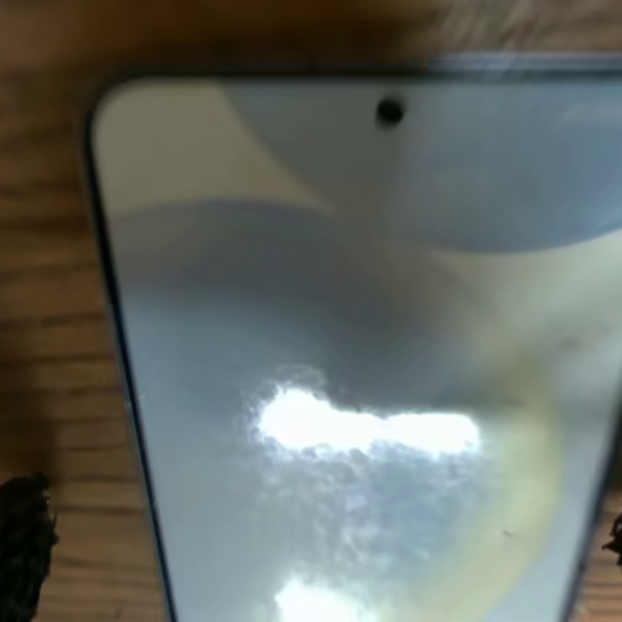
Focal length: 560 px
Figure out if the end effector must move up or down in its own image frame to point at the phone located at (384, 232).
[A] down [B] up
[B] up

What side-to-side motion aligns the claw with the phone located at (384, 232)?
1.0 centimeters to the right

